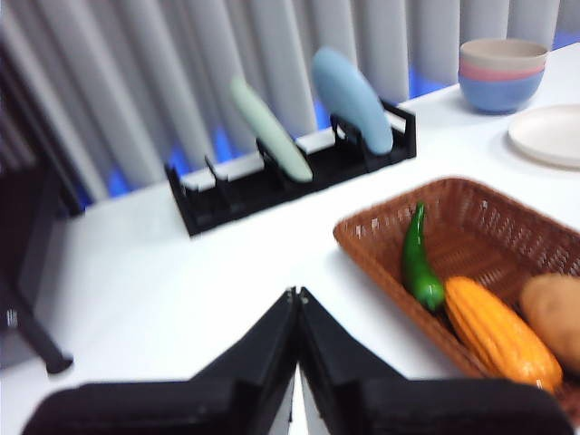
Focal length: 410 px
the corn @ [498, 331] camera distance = 338 mm.
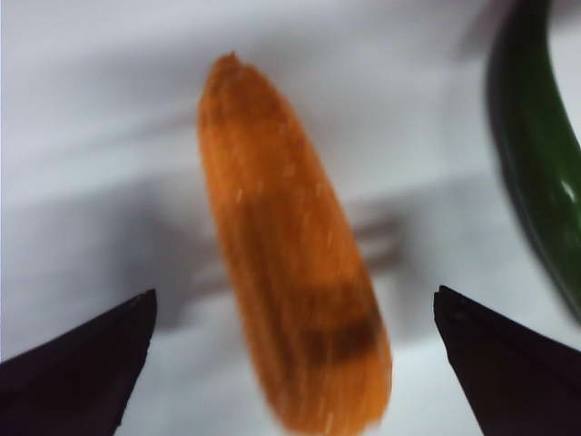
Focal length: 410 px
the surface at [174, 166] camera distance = 179 mm.
